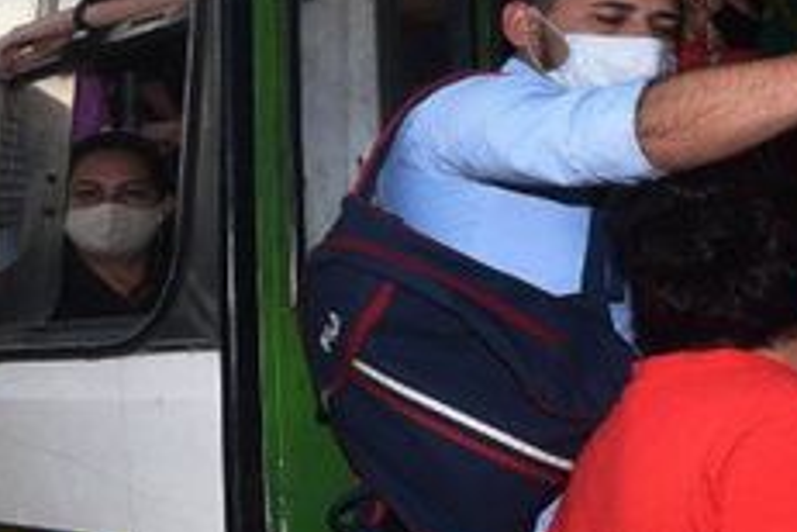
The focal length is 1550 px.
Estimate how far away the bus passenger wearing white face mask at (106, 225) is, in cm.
252.0
